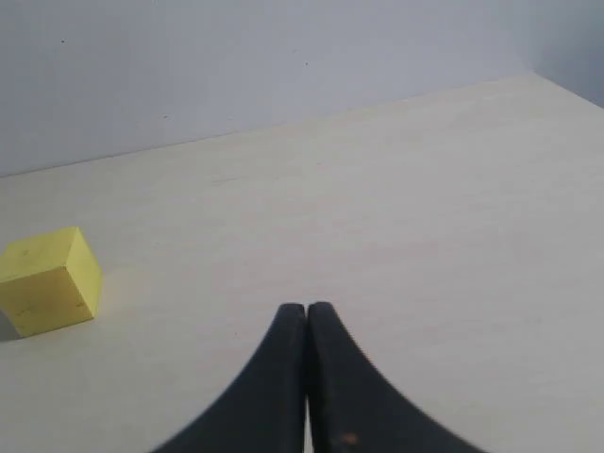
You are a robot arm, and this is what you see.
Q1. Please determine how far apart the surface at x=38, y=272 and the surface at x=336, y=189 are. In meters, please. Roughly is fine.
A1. Between the surface at x=38, y=272 and the surface at x=336, y=189, the distance is 0.30m.

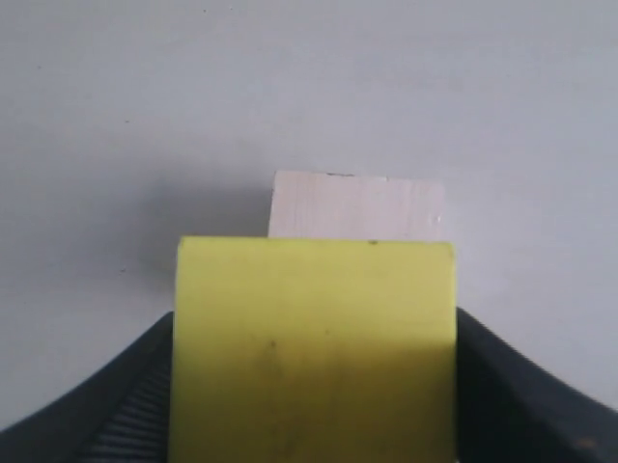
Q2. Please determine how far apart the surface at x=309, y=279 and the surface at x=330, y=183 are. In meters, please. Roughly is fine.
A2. Between the surface at x=309, y=279 and the surface at x=330, y=183, the distance is 0.14m.

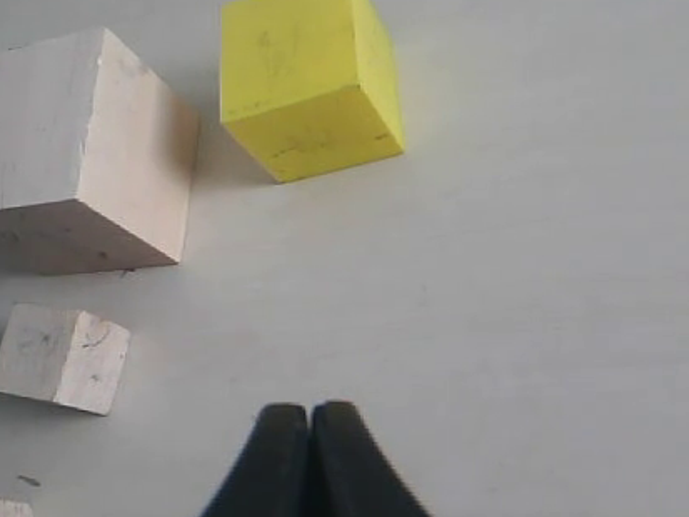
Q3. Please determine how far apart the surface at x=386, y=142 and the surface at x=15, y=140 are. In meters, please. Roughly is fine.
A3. Between the surface at x=386, y=142 and the surface at x=15, y=140, the distance is 0.16m.

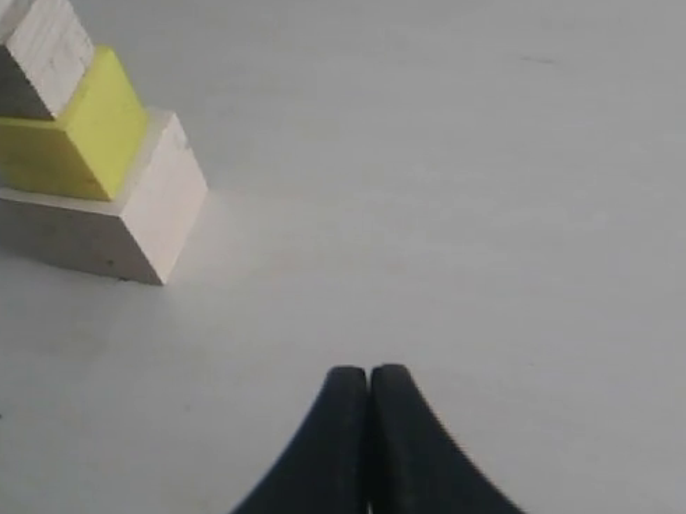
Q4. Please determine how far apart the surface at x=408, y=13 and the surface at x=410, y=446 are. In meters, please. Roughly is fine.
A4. Between the surface at x=408, y=13 and the surface at x=410, y=446, the distance is 0.54m.

